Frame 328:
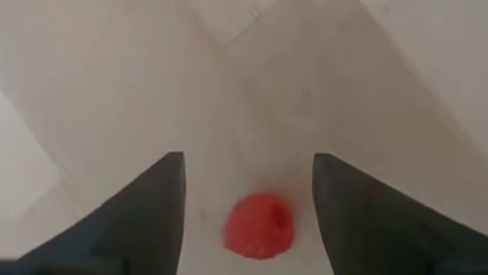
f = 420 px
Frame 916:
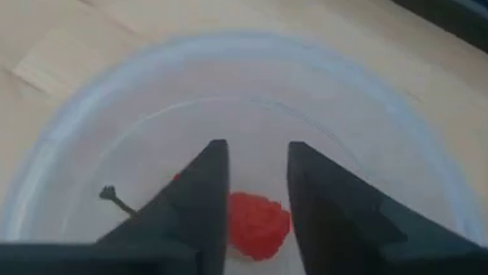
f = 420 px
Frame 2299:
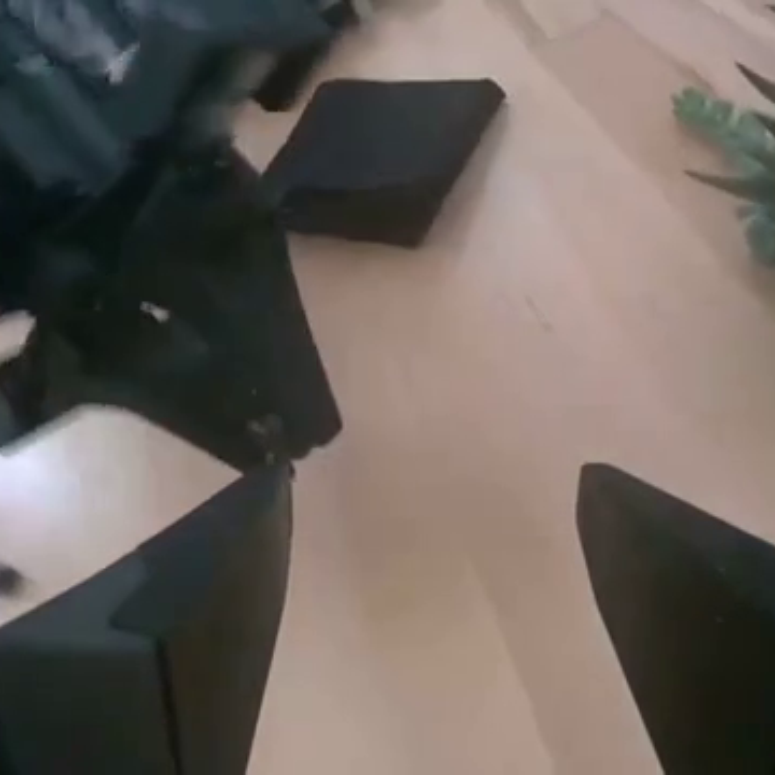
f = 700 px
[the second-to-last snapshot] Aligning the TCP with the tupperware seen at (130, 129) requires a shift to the left.
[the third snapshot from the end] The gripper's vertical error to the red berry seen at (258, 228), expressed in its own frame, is 32 mm down.
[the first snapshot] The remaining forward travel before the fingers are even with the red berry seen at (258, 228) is 18 mm.
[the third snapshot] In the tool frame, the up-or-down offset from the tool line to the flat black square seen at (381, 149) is 43 mm up.
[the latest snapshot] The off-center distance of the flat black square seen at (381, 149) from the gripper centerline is 10 mm to the left.
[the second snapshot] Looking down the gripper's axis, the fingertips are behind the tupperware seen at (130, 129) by 62 mm.
